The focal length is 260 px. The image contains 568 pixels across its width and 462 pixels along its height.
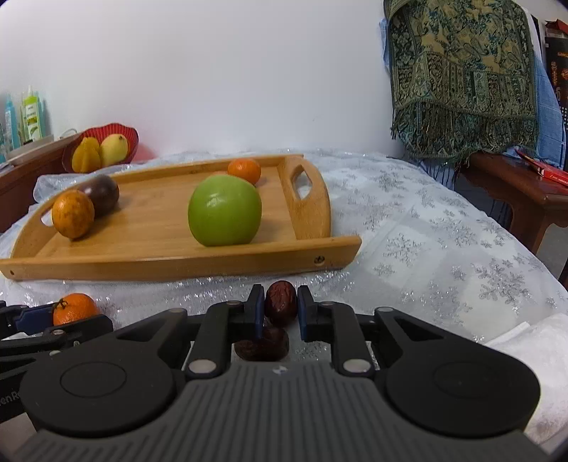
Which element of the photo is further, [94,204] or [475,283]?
[94,204]

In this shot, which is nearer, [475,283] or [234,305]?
[234,305]

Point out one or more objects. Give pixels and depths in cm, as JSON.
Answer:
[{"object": "wrinkled date", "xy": [281, 303], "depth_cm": 13.0}, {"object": "crinkly cloth", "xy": [444, 249], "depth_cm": 22.3}]

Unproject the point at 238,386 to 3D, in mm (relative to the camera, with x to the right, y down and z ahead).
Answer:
(-9, 35, 50)

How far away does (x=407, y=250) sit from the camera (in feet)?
0.732

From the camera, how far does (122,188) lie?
36.9 cm

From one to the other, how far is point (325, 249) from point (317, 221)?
3.4 cm

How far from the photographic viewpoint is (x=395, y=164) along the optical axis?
0.503 meters

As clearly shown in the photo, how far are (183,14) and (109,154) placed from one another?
17.37 inches

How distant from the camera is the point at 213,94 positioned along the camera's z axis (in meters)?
0.643

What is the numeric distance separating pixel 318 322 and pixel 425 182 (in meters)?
0.414

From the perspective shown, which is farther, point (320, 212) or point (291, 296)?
point (320, 212)

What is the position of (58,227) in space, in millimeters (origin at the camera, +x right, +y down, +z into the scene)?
(-243, 1, 212)

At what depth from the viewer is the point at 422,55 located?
49.0 centimetres

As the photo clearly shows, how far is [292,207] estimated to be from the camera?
0.890 feet

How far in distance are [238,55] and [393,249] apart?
2.115ft

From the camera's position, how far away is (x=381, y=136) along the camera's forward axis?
71.3 cm

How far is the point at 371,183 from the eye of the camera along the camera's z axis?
1.220 ft
